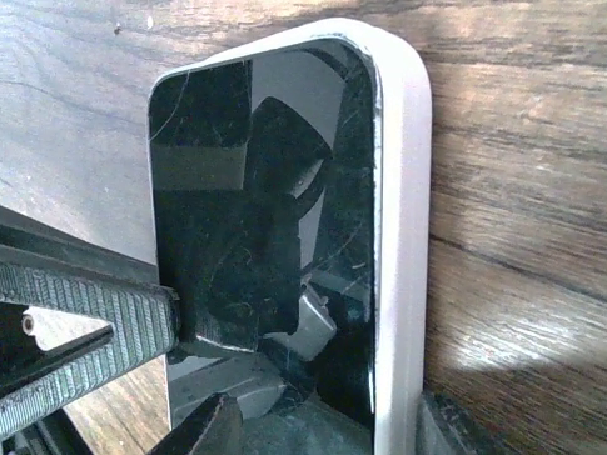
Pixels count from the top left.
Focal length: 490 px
Looking at this photo, would you say point x=263, y=425 is nearer to the camera than point x=577, y=170? Answer yes or no. no
Identify the one closer to the camera: point x=19, y=49 or point x=577, y=344. point x=577, y=344
what is distance of point x=503, y=51 to the camera
Measure in millimetres. 78
Which is nearest the camera out of point x=527, y=388 and point x=65, y=226? point x=527, y=388
Point x=65, y=226 is how far from point x=527, y=388 (millimetres)? 233
